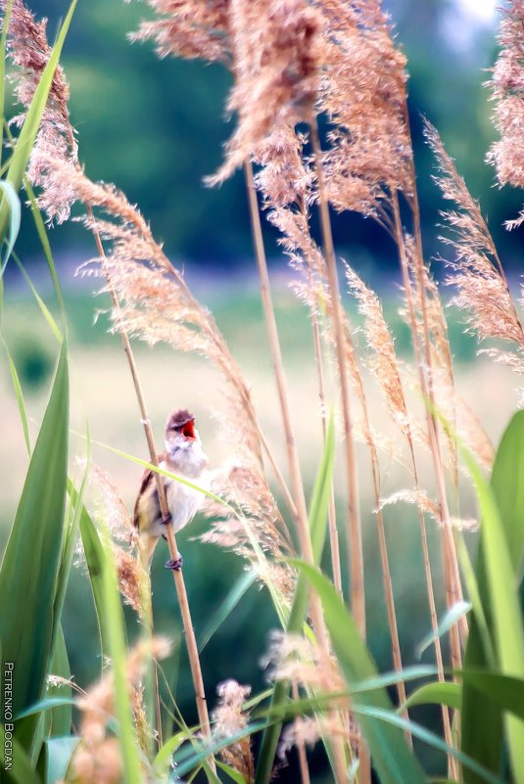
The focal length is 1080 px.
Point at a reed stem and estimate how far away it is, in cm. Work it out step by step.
Pixel: (165, 506)
Edge pixels: (86, 205), (215, 768)
Size in pixels = √((215 − 86)² + (768 − 205)²) = 578 px
Real size ≈ 61.9 cm
Distance from the camera = focal length × real size / size in pixels = 1080 × 61.9 / 578 = 115.7 cm
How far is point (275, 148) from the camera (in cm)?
111.1
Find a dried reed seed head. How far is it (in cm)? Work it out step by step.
Pixel: (158, 296)
Edge pixels: (58, 161), (258, 463)
Size in pixels = √((258 − 58)² + (463 − 161)²) = 362 px
Real size ≈ 33.2 cm
Distance from the camera = focal length × real size / size in pixels = 1080 × 33.2 / 362 = 99.0 cm
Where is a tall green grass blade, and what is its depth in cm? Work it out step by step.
Pixel: (299, 597)
Edge pixels: (261, 782), (331, 415)
Size in pixels = √((331 − 261)² + (782 − 415)²) = 374 px
Real size ≈ 32.0 cm
Distance from the camera = focal length × real size / size in pixels = 1080 × 32.0 / 374 = 92.4 cm
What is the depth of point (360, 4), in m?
1.025
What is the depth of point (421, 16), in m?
1.702
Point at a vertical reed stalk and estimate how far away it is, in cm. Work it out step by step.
Pixel: (439, 465)
Edge pixels: (396, 195), (454, 774)
Size in pixels = √((454 − 396)² + (774 − 195)²) = 582 px
Real size ≈ 60.5 cm
Distance from the camera = focal length × real size / size in pixels = 1080 × 60.5 / 582 = 112.3 cm
